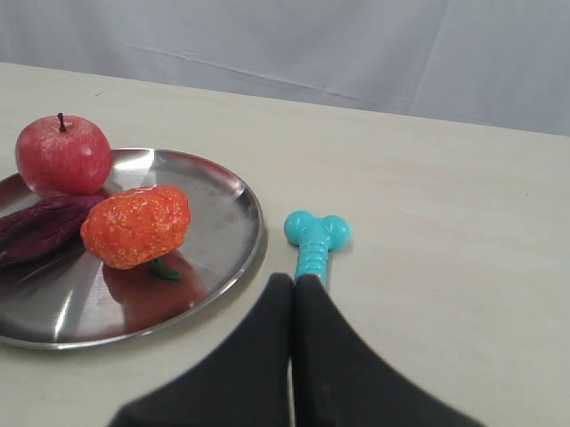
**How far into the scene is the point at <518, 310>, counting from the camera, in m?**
The depth is 0.360 meters.

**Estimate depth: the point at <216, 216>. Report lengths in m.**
Approximately 0.423 meters.

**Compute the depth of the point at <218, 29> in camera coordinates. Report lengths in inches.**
Close to 39.2 inches.

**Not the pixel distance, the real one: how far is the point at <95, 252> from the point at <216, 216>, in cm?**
My estimate is 12.0 centimeters.

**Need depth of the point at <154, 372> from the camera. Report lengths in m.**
It's 0.291 meters away.

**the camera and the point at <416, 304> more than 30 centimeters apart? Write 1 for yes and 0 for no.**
1

